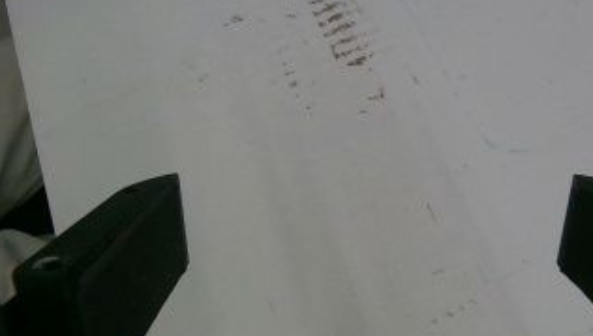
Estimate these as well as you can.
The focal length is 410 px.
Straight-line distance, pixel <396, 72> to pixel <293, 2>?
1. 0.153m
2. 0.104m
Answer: 2
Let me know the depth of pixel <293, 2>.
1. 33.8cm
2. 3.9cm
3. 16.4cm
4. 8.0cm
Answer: 1
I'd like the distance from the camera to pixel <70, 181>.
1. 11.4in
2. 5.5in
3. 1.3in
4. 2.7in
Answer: 1
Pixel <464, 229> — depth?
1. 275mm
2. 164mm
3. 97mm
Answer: 1
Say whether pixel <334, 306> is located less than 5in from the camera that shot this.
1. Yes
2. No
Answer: 2
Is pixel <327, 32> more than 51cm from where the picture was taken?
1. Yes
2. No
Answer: 2
